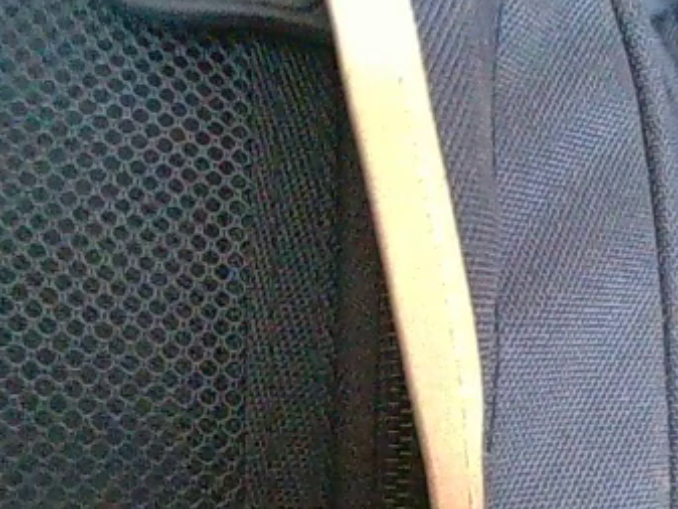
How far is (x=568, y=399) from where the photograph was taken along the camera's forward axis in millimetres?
111

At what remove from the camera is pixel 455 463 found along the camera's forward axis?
0.244 feet

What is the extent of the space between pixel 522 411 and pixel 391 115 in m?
0.048

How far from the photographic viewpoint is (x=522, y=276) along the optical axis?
116 mm

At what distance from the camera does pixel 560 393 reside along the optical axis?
111 mm

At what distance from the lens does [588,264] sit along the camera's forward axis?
0.119 m

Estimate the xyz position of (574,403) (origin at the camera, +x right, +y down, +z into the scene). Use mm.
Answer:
(34, 22, 111)

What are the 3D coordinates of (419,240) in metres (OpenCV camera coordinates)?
(0.008, -0.001, 0.079)

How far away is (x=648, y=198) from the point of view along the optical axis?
124mm

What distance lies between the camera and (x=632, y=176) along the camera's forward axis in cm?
12.5

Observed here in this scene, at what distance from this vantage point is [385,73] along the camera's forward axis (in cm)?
8.4

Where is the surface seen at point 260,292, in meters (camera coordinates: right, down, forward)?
(-0.011, 0.006, 0.114)

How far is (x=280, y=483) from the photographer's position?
0.358 feet
